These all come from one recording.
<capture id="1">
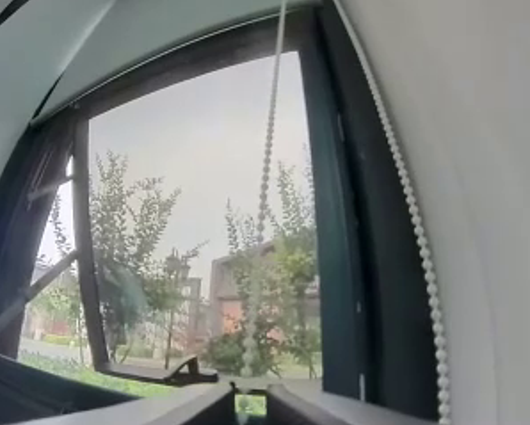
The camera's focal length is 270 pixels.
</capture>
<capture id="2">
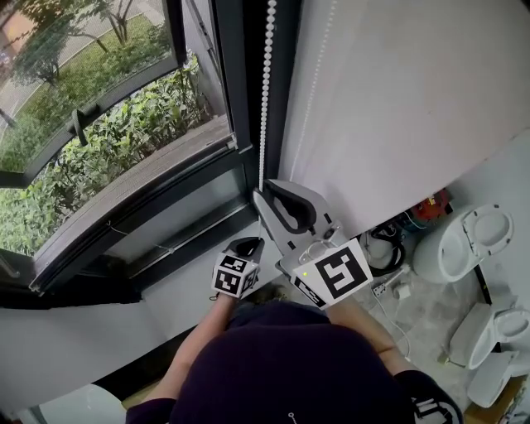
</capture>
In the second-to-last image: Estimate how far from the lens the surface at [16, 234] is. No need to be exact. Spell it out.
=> Eighteen inches.
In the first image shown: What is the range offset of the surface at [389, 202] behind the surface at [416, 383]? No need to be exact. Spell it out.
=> Three inches.
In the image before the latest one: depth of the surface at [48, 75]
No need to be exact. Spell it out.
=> Twenty-four inches.
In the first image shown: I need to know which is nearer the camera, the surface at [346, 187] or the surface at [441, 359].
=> The surface at [441, 359].
